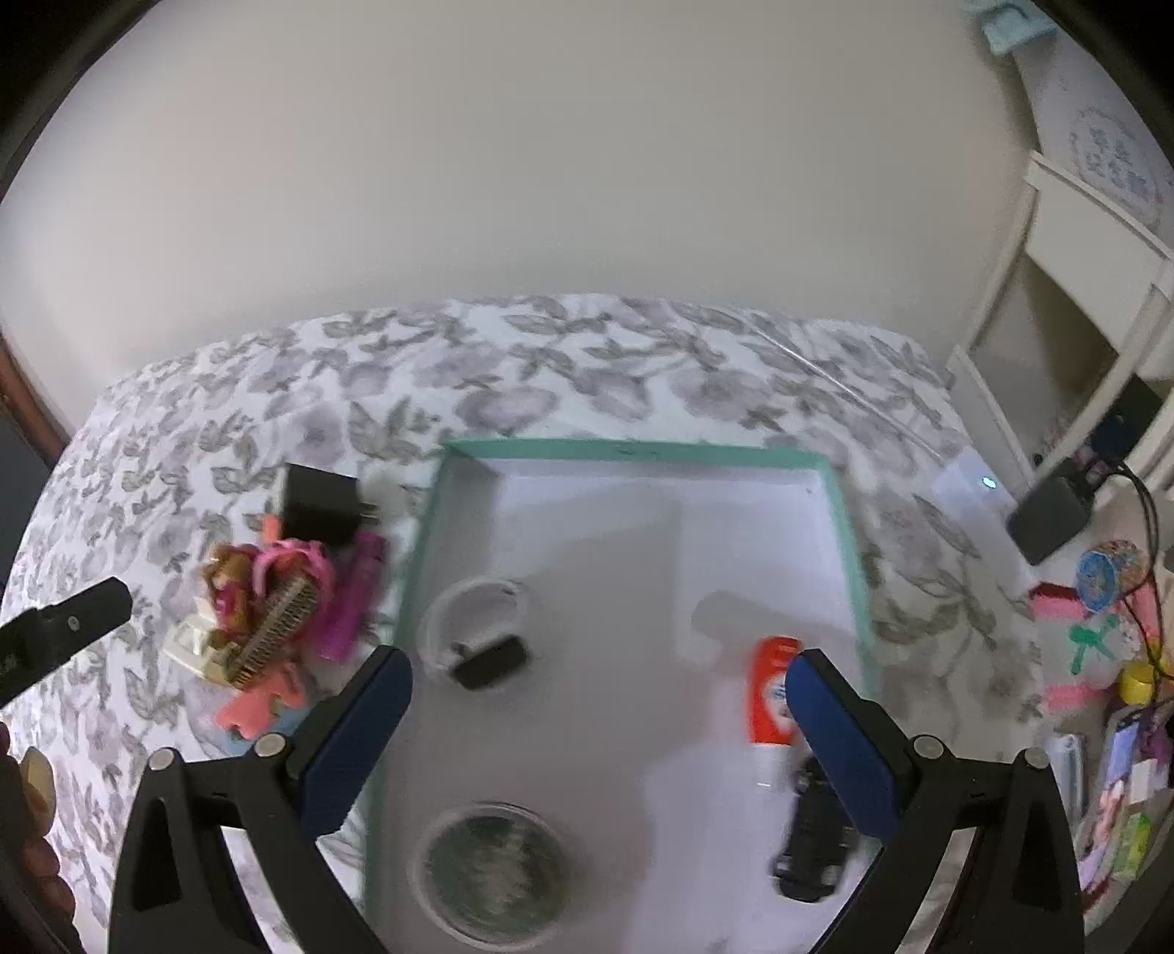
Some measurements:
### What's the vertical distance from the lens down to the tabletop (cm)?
~22.3 centimetres

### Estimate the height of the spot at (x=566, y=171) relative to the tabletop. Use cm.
~11.9 centimetres

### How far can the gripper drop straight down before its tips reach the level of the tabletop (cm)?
~9.4 centimetres

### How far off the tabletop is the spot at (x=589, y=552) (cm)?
~0.0 centimetres

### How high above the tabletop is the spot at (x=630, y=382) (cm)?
~0.0 centimetres

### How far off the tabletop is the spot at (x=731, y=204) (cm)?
~9.7 centimetres

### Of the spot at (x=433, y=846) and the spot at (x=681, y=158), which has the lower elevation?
the spot at (x=433, y=846)

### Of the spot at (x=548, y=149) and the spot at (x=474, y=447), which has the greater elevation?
the spot at (x=548, y=149)

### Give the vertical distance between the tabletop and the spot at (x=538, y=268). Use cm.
~2.1 centimetres

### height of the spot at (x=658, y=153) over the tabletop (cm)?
~13.9 centimetres

